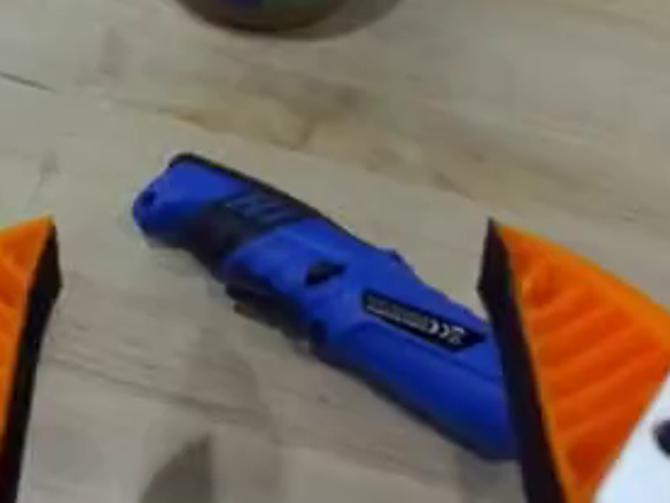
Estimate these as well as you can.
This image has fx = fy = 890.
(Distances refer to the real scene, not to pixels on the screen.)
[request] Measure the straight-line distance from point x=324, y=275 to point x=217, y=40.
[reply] 13.1 cm
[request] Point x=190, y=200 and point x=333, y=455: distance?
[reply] 10.2 cm
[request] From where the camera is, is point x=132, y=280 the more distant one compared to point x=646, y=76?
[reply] no
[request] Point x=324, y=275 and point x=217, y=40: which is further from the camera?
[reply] point x=217, y=40
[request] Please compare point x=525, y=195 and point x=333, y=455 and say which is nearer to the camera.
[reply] point x=333, y=455
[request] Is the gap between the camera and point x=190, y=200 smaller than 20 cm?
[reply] no
